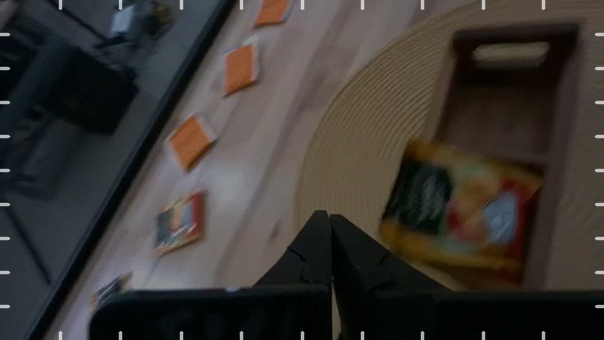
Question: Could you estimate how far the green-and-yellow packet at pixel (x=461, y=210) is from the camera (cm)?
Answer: 17.6 cm.

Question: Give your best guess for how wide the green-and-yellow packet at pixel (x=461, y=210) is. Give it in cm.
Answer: 7.7 cm.

